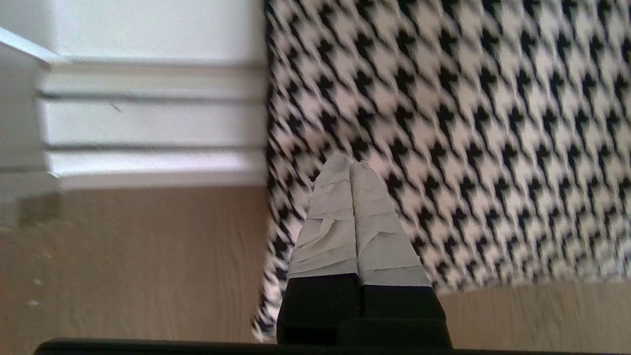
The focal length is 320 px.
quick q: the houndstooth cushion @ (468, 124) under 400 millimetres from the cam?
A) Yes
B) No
A
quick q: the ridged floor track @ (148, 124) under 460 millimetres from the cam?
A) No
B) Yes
B
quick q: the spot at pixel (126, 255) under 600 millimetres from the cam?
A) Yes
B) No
A
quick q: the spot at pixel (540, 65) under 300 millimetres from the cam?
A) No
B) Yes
B
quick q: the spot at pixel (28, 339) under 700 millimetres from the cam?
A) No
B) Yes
B
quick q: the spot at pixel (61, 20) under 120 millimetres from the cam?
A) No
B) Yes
A
